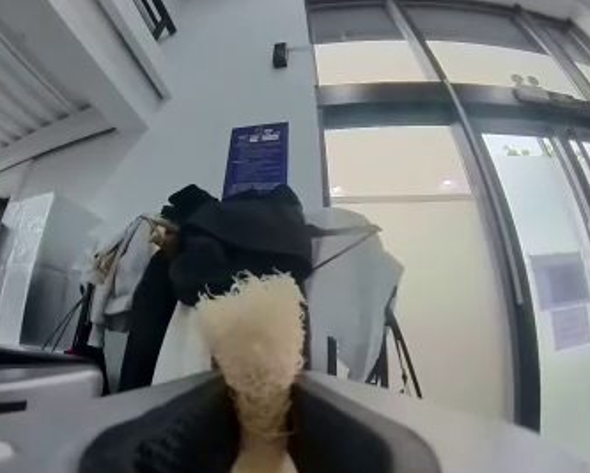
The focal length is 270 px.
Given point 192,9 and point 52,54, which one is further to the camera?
point 192,9

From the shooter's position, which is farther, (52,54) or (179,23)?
(179,23)

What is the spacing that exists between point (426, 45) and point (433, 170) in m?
1.294

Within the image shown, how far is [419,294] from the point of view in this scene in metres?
1.265

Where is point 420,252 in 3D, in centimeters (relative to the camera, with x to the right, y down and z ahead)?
(66.8, 8.3, 135.7)

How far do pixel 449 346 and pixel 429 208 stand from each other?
0.752 meters

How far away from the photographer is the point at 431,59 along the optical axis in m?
1.812

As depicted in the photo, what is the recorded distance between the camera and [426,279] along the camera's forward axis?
1.295 m

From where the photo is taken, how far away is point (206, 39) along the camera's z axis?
6.019ft

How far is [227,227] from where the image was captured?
2.039 feet

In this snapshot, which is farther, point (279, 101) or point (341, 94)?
point (341, 94)

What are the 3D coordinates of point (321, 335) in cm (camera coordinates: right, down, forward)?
(7.6, 27.5, 71.3)

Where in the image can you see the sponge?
[256, 356]

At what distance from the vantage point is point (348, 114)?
1.737m

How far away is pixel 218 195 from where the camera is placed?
1195 millimetres

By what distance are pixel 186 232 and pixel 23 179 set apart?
229.9 centimetres

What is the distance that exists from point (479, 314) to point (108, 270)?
5.324 feet

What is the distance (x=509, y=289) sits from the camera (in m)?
1.163
